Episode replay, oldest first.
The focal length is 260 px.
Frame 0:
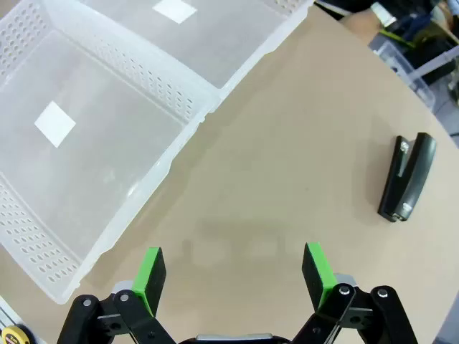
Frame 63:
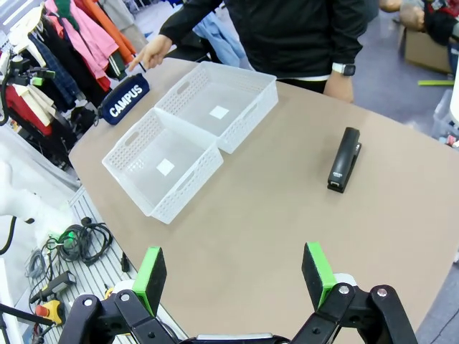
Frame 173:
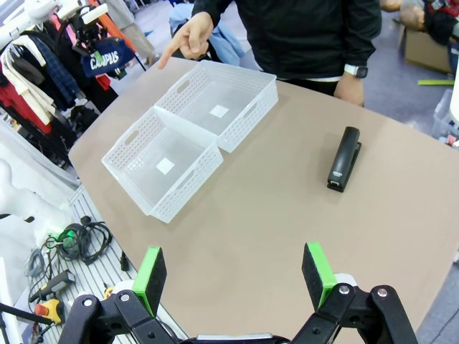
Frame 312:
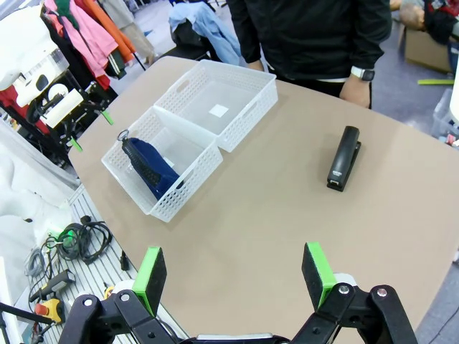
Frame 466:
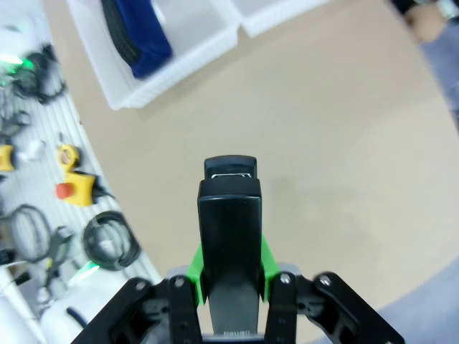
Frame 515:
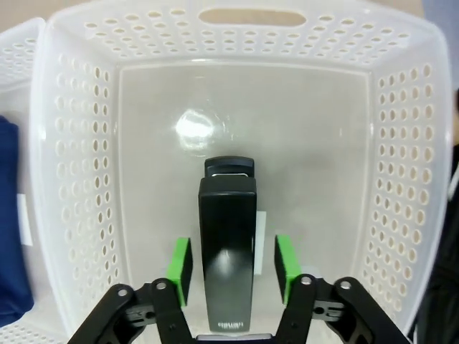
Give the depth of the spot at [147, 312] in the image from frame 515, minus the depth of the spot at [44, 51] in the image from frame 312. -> -9.6 inches
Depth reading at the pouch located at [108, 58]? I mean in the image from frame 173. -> roughly 25.5 inches
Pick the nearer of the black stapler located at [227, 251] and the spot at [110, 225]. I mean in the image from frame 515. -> the black stapler located at [227, 251]
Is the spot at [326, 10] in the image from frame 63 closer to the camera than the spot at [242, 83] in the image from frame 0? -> no
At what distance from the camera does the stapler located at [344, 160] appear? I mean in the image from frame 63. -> roughly 17.1 inches
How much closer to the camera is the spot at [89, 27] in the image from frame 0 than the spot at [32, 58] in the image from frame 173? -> 44.1 inches
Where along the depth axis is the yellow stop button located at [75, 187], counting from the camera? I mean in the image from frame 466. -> roughly 21.1 inches
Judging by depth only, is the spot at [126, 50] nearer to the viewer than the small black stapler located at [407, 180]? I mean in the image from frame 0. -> yes
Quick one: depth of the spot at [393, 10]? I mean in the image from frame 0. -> roughly 12.8 inches
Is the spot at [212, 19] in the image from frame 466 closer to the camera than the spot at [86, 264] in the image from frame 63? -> yes
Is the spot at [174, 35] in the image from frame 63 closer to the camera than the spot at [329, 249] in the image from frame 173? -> no
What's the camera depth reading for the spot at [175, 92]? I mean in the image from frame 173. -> roughly 28.6 inches
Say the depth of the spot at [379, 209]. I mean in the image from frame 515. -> roughly 6.2 inches
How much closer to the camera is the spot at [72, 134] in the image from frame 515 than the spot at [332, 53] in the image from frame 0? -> 7.3 inches
